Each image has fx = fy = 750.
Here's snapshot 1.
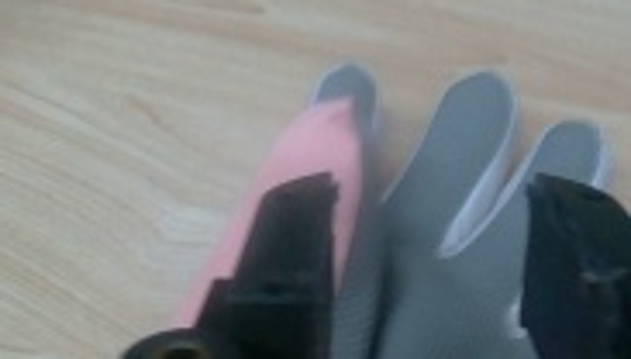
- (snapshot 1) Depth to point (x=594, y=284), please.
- 7.6 centimeters.
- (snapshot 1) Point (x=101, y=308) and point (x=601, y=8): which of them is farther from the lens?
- Point (x=601, y=8).
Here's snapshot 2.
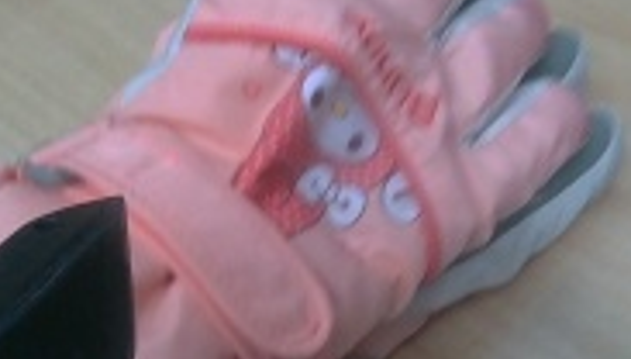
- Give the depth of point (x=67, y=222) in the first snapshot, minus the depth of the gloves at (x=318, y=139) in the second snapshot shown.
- 7.5 centimeters.
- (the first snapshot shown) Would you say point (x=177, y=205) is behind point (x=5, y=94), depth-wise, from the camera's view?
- No.
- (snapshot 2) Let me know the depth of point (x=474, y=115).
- 20.4 centimeters.
